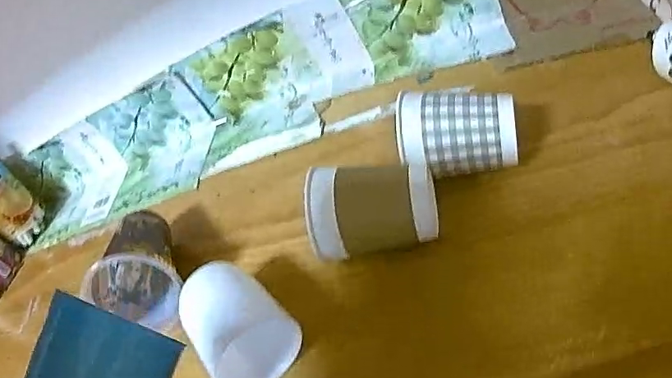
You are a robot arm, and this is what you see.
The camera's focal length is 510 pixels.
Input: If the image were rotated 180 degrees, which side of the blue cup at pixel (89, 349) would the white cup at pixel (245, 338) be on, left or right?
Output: left
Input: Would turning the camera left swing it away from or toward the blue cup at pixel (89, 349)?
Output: toward
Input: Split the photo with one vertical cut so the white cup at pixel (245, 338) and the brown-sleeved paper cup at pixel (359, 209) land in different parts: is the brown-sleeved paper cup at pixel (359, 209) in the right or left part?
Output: right
